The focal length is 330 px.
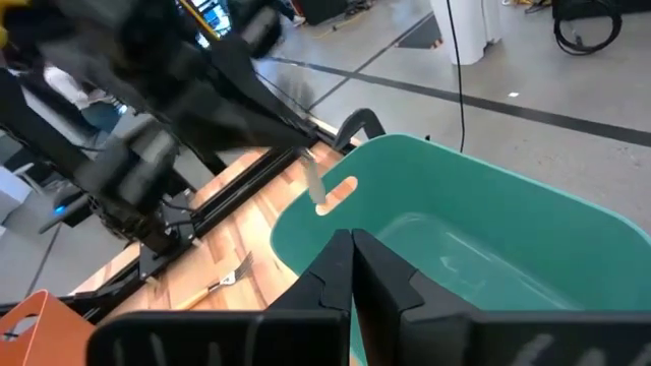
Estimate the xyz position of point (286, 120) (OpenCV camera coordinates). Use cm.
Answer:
(-2.3, -4.0, 20.6)

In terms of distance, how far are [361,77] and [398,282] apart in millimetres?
2920

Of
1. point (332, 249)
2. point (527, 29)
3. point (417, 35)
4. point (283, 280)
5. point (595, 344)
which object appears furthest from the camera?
point (417, 35)

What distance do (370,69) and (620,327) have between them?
3020 mm

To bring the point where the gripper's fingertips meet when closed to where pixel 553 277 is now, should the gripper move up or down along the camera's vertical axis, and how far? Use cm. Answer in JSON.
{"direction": "down", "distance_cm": 5.8}

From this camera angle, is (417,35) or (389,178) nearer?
(389,178)

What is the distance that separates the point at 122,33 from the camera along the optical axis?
17.3cm

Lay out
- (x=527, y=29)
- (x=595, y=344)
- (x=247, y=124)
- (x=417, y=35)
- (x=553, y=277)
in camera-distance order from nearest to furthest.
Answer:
(x=595, y=344) → (x=247, y=124) → (x=553, y=277) → (x=527, y=29) → (x=417, y=35)

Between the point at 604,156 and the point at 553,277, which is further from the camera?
the point at 604,156

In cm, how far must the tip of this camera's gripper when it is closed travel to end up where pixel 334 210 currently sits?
28.0

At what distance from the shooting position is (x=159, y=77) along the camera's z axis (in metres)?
0.199

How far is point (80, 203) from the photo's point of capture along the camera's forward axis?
1.003 m

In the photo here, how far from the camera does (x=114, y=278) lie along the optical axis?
0.656 meters

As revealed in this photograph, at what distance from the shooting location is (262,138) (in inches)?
8.02

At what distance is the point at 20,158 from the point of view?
328.4cm

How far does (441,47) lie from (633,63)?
1.222m

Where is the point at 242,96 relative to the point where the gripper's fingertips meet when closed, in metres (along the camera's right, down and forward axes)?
(-0.061, -0.074, 0.097)

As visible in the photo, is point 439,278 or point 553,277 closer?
point 553,277

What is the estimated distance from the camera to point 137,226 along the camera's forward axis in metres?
0.575

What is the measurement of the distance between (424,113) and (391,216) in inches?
70.03

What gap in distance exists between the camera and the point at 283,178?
25.34 inches

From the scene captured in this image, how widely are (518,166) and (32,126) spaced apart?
159.5 centimetres

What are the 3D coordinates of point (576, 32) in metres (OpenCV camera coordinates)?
(1.397, -0.848, 1.814)

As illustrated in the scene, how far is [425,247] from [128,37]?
0.337 m

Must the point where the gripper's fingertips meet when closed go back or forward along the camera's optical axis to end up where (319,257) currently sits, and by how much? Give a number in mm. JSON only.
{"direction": "back", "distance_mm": 26}

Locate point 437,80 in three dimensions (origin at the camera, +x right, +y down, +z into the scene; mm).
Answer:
(765, -701, 2213)

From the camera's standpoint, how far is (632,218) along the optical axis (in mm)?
1076
